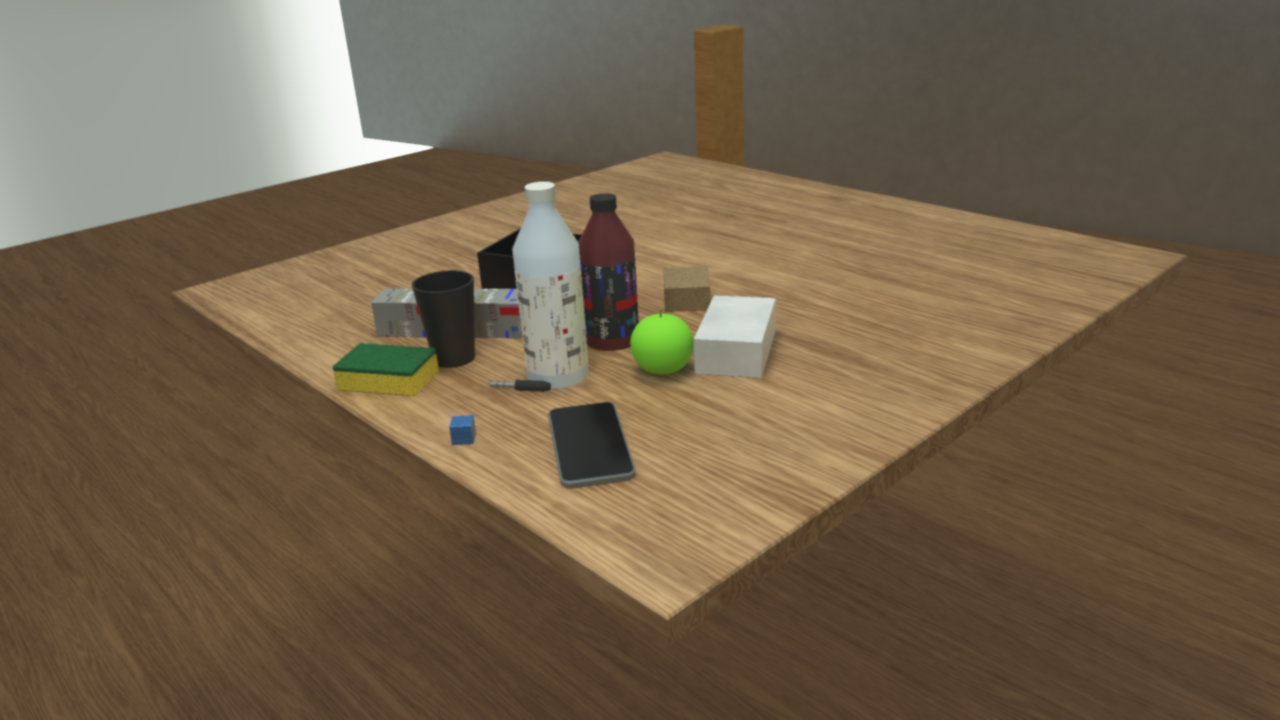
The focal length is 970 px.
A string stretched from the bottle seen at [550, 293] to the box seen at [686, 289] would measure twenty-six centimetres.
Comparing how far pixel [545, 127] and the phone seen at [590, 445] are from the camera, the farther is pixel [545, 127].
In terms of distance to the camera, between pixel [131, 316] and the sponge seen at [386, 369] the larger belongs to pixel [131, 316].
Looking at the bottle seen at [550, 293] and the box seen at [686, 289], the one further back is the box.
Pixel [1018, 189] appears at a camera distance of four hundred fifteen centimetres.
By my estimate, pixel [603, 270] is one hundred eight centimetres from the camera.
The depth of pixel [683, 305] is one hundred twenty-two centimetres.
